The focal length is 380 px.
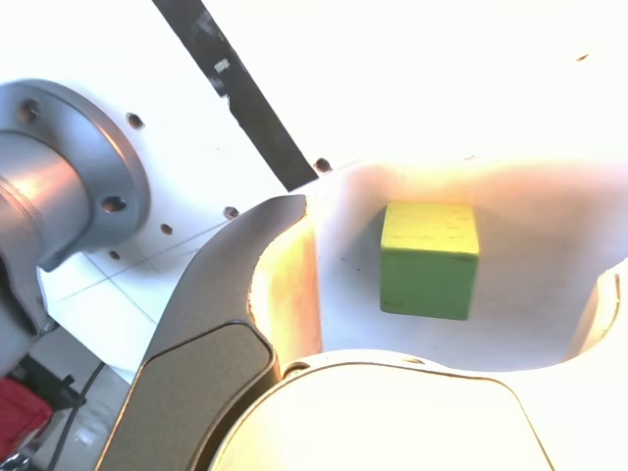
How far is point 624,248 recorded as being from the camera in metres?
0.178

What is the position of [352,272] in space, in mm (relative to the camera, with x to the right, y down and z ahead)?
(25, 21, 227)

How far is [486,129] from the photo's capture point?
16.2cm

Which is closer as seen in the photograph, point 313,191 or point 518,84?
point 518,84

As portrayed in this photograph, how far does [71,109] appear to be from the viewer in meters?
0.196

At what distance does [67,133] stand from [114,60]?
0.154ft

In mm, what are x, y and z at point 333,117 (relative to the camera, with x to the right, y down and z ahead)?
(10, -55, 176)

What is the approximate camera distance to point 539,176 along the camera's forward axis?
168mm

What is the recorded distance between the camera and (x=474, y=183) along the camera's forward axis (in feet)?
0.583

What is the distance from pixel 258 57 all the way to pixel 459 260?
123 mm

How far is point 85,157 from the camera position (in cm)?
20.4

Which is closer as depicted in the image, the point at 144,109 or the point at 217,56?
the point at 217,56

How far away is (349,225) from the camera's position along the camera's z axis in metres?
0.208

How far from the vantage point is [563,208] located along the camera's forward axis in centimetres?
17.4

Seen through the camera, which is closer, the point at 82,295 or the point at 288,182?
the point at 288,182

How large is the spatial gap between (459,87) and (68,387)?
147.3cm

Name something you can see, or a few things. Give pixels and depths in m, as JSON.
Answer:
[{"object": "green cube", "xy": [430, 259], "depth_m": 0.160}, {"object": "straight black tape strip", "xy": [244, 93], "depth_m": 0.179}]

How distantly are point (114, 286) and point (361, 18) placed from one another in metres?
0.256
